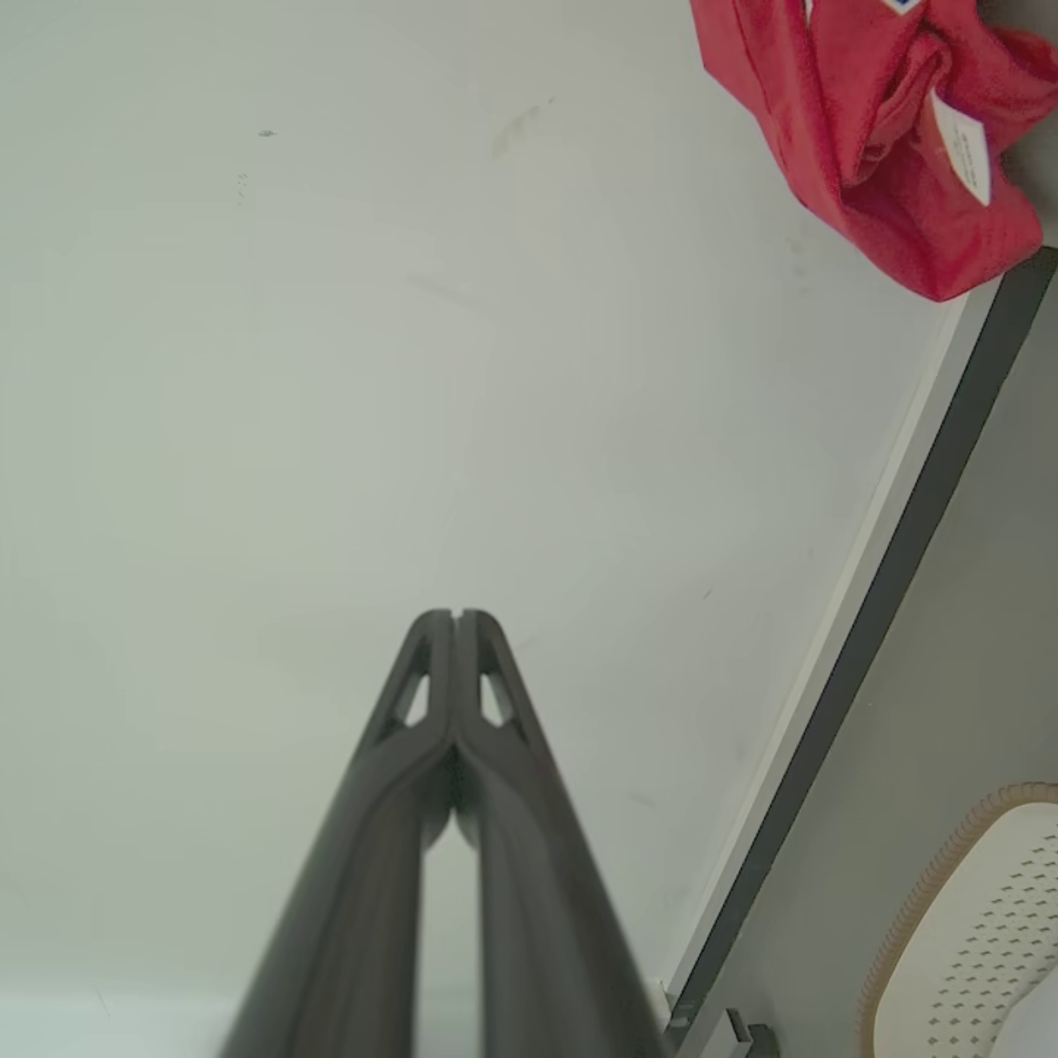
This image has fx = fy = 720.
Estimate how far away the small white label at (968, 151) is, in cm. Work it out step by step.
Real size: about 2.9 cm
Edges: (954, 109), (987, 203)
Size in the image = sqrt((987 - 954)^2 + (203 - 109)^2) = 100 px
Depth = focal length * real size / size in the image = 720 * 2.9 / 100 = 20.9 cm
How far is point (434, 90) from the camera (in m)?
0.47
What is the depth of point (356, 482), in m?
0.60
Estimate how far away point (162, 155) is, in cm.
47.7
